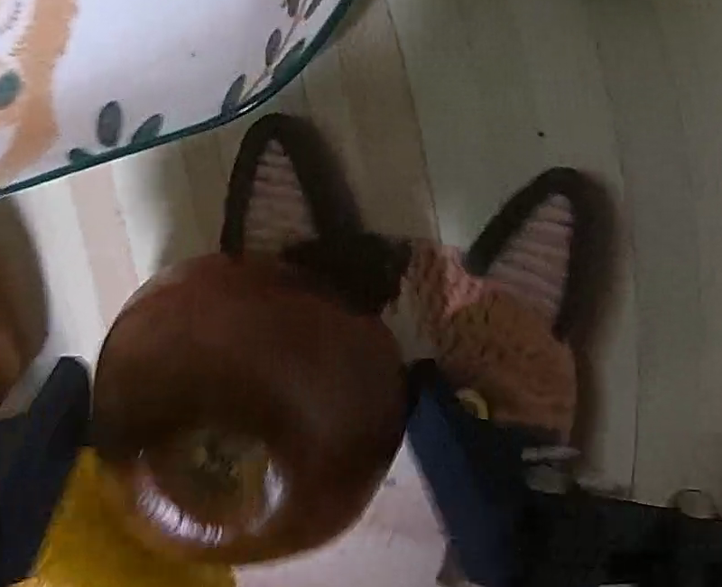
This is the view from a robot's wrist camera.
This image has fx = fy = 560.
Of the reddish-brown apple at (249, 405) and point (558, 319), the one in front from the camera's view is the reddish-brown apple at (249, 405).
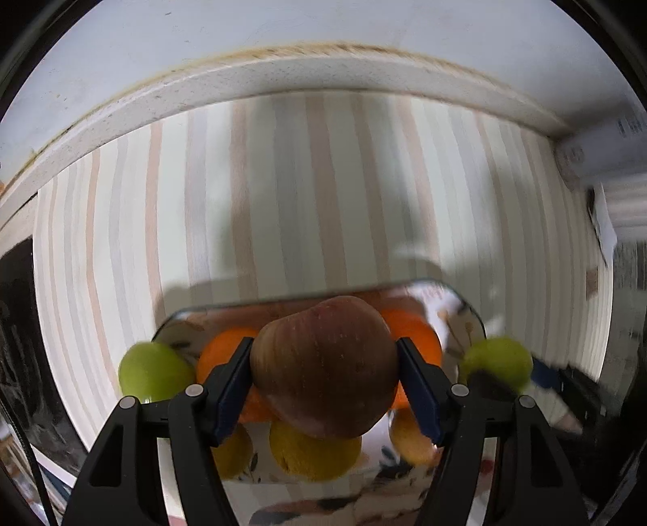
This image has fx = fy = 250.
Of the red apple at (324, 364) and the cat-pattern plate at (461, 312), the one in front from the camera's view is the red apple.
